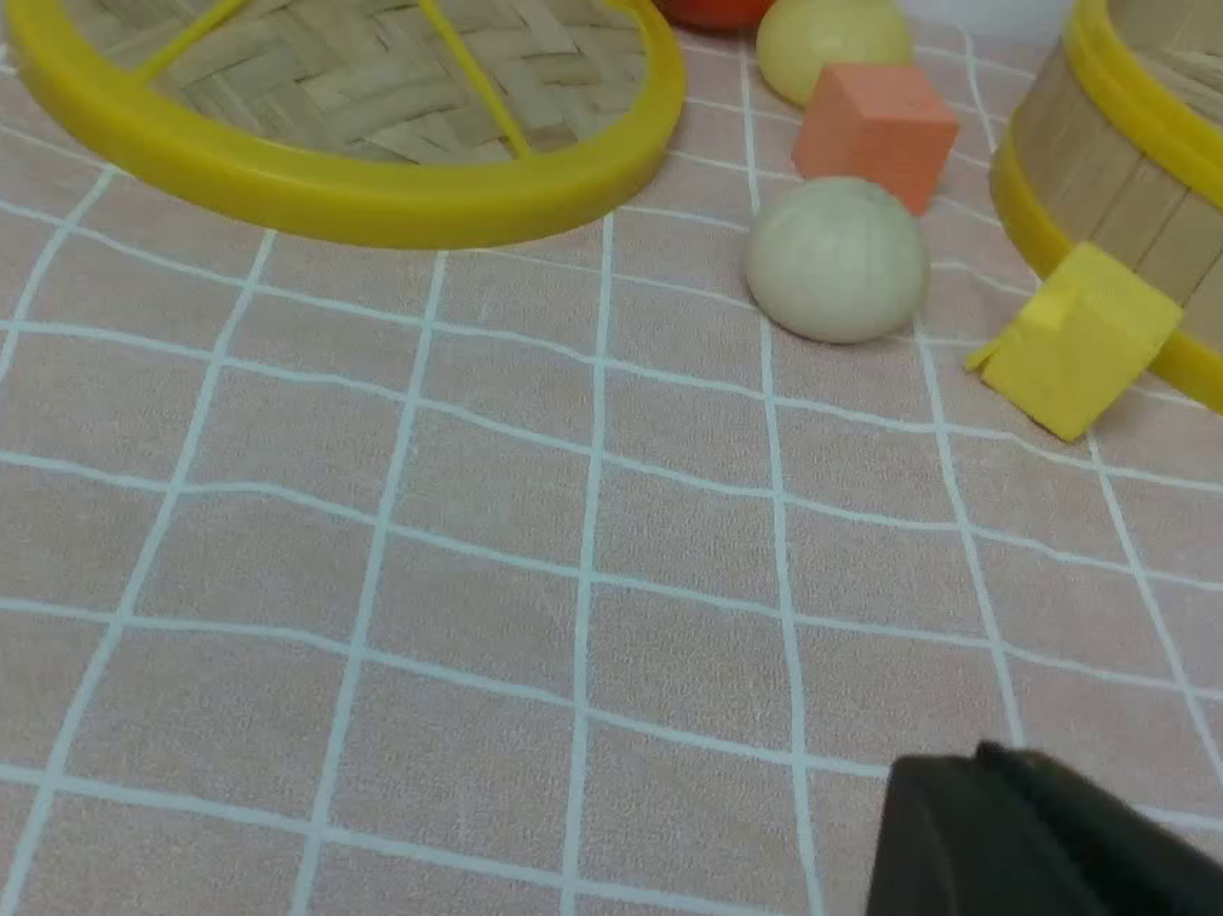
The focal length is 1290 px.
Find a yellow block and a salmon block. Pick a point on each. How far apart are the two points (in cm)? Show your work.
Yellow block: pixel (1079, 340), depth ≈ 34.8 cm
Salmon block: pixel (874, 133), depth ≈ 40.5 cm
Difference in the image plane ≈ 8.2 cm
Depth difference = 40.5 - 34.8 = 5.7 cm
Total distance = sqrt(difference in the image plane^2 + depth difference^2) = sqrt(8.2^2 + 5.7^2) = 10.0 cm
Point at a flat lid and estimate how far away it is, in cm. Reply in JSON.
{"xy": [348, 200], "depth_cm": 35.4}
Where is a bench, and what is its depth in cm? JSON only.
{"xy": [263, 644], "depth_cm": 26.0}
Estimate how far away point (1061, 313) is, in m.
0.350
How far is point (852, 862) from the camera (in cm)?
25.2
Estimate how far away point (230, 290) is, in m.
0.337
